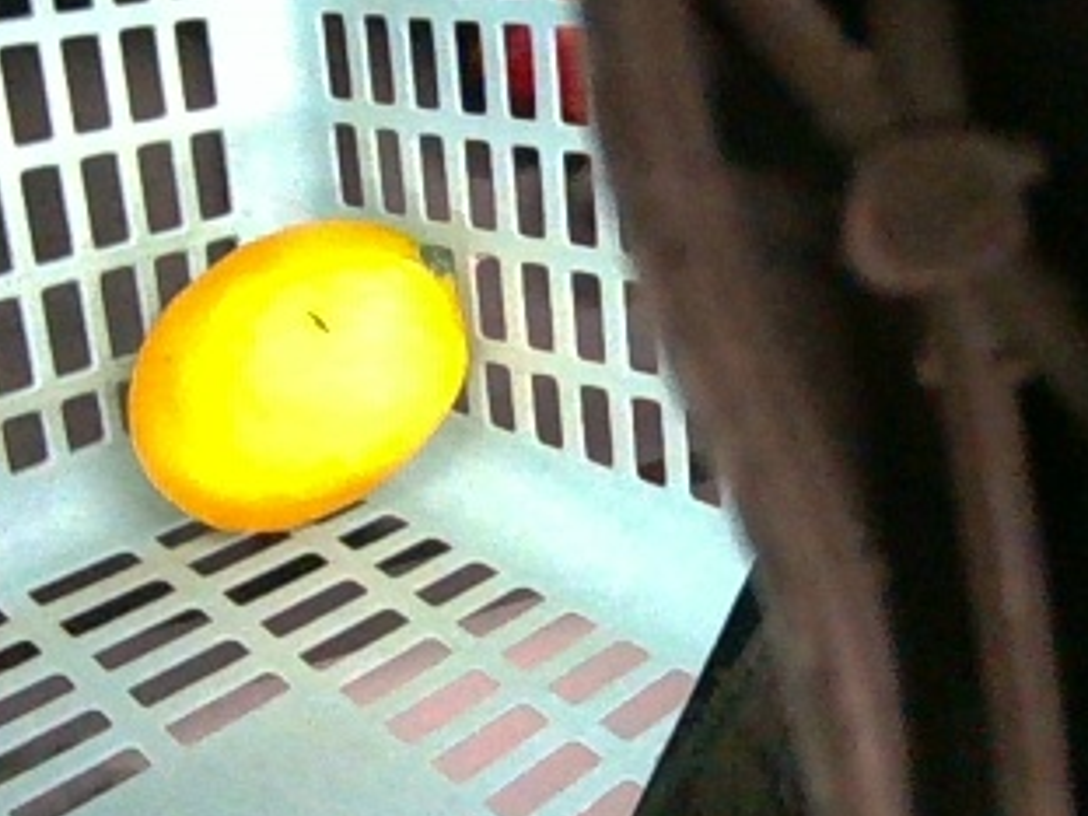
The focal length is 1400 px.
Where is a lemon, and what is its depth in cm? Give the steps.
Location: (292, 372)
Opposite edges: (155, 489), (431, 268)
Apparent span = √((431 − 155)² + (489 − 268)²) = 354 px
Physical span ≈ 7.8 cm
Depth = focal length × physical span ÷ apparent span = 1400 × 7.8 ÷ 354 = 30.8 cm
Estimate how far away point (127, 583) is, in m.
0.31
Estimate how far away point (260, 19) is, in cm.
33.0
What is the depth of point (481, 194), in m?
0.32
